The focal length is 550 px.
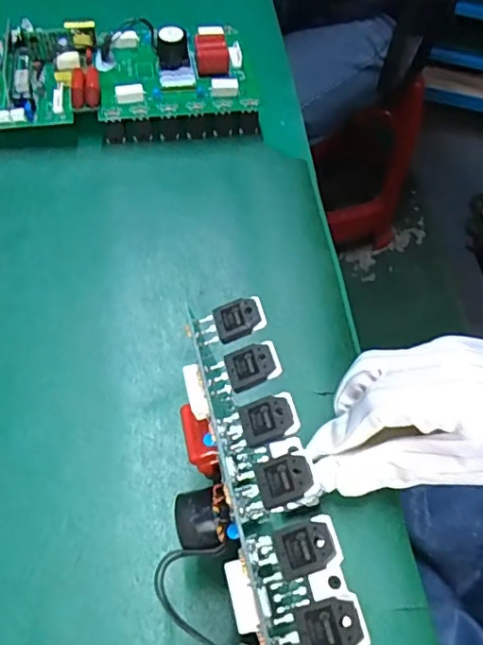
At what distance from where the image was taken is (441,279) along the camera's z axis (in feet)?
4.282

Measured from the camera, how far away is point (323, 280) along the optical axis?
389mm

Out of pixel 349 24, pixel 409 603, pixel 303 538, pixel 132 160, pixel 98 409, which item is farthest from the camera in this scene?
pixel 349 24

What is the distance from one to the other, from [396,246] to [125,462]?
46.99 inches

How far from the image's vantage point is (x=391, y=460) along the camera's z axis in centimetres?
28.2

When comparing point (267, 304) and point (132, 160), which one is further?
point (132, 160)

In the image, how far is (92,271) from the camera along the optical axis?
0.384m

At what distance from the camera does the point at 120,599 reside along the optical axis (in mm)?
271

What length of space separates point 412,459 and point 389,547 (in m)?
0.052

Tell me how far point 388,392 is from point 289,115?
309 mm

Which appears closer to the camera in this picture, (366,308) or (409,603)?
(409,603)

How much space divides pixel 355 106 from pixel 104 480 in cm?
82.1

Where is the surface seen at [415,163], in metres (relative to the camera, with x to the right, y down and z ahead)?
(0.477, -0.437, 1.525)

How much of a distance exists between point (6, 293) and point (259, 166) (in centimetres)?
22.3

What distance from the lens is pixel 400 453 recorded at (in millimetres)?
281

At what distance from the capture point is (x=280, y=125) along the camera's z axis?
1.587 ft

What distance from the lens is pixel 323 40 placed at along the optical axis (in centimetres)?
84.5

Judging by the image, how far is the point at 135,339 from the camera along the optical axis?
355mm

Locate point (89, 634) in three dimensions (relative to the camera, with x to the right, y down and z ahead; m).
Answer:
(-0.074, 0.152, 0.261)

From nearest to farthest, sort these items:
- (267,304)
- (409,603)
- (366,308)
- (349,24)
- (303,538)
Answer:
(303,538) → (409,603) → (267,304) → (349,24) → (366,308)

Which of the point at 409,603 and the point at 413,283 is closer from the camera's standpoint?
the point at 409,603

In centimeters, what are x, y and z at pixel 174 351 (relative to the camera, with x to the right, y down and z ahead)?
(-4.3, 1.9, 35.2)

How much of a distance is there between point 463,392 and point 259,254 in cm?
18.9
